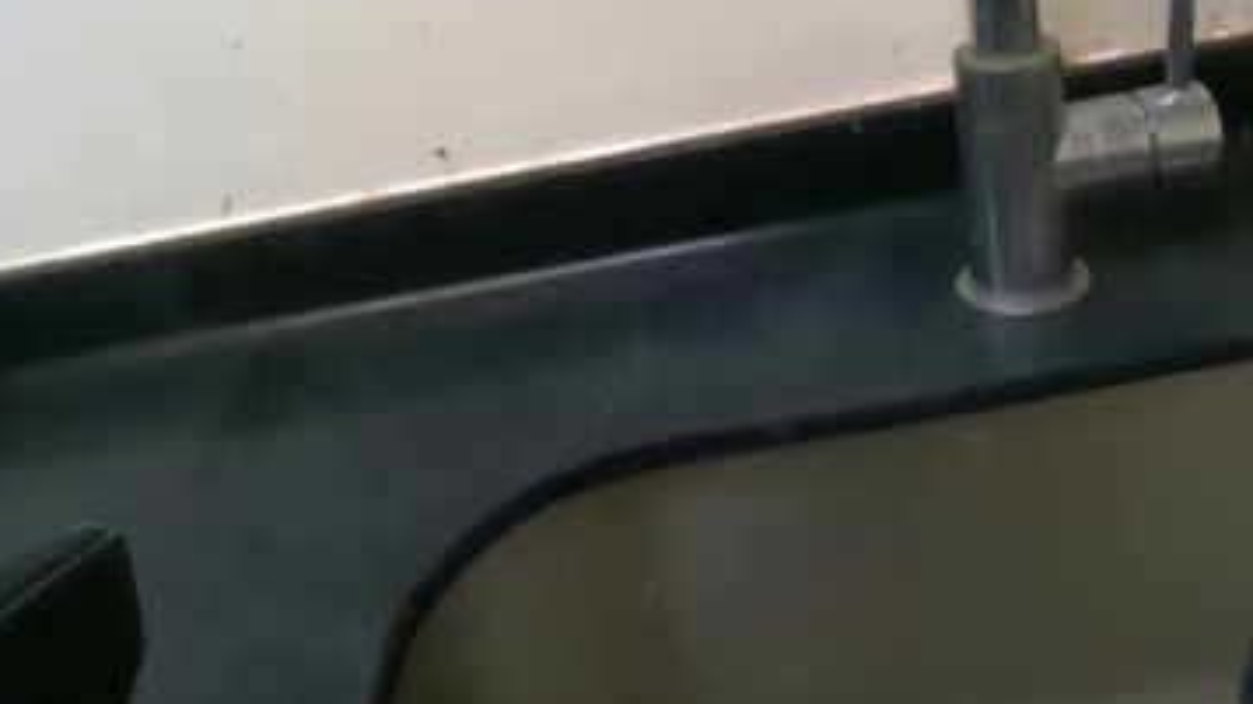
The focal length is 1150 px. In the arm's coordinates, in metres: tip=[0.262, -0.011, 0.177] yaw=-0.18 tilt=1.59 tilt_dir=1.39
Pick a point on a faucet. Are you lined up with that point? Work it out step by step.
Faucet: pixel (1051, 148)
Where the gripper would land, going straight down: below the picture
Gap right in the picture ≈ 0.097 m
Gap up in the picture ≈ 0.293 m
Picture right, in the arm's axes = (cos(yaw), sin(yaw)) = (cos(-0.18), sin(-0.18)) = (0.984, -0.179)
Picture up, in the arm's axes = (-sin(yaw), cos(yaw)) = (0.179, 0.984)
Move = gap right × picture right + gap up × picture up = 0.097 × (0.984, -0.179) + 0.293 × (0.179, 0.984) = (0.148, 0.271) m
New position = tip + move = (0.262, -0.011) + (0.148, 0.271) = (0.410, 0.260) m
Distance to move = √(0.148² + 0.271²) = 0.309 m
Lined up (within 0.02 m)? 0.309 ≥ 0.02, so no
